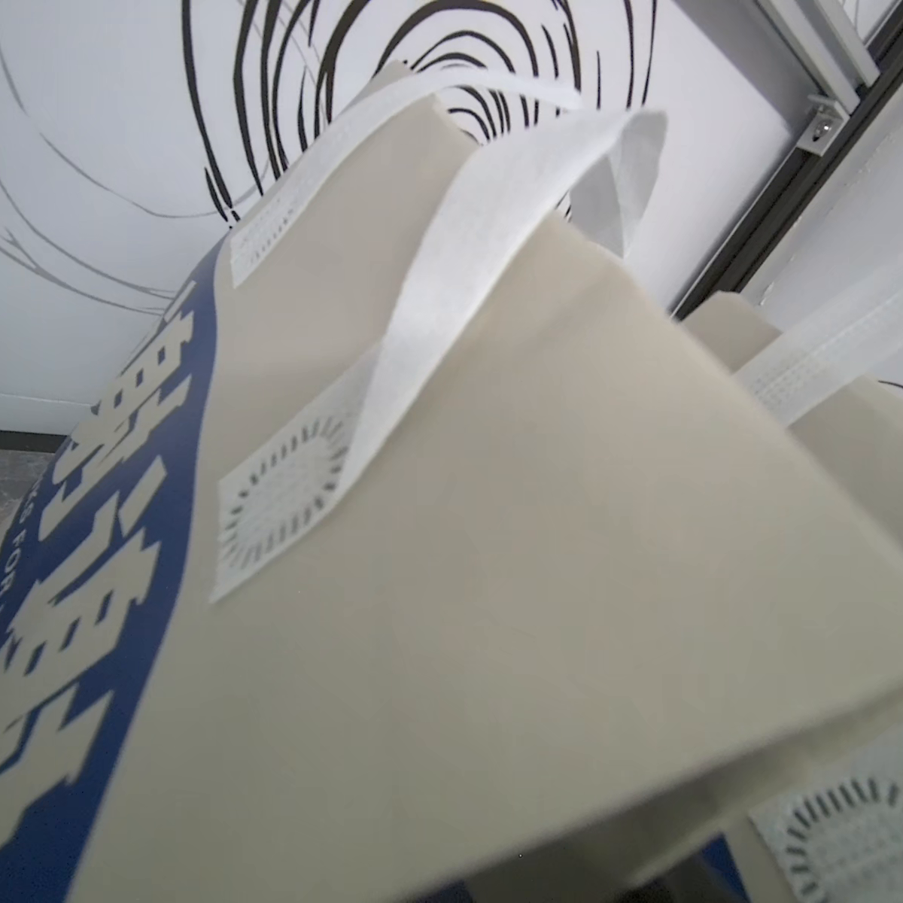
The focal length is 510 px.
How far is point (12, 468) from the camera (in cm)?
29.5
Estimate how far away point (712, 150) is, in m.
0.435
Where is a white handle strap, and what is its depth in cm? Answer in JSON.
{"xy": [547, 148], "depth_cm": 7.3}
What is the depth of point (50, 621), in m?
0.106
